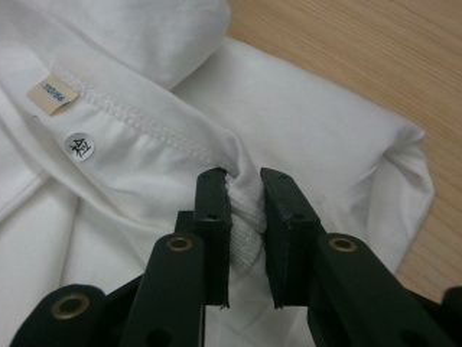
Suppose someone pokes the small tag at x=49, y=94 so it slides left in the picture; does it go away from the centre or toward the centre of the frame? away from the centre
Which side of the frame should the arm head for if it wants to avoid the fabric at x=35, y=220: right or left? right
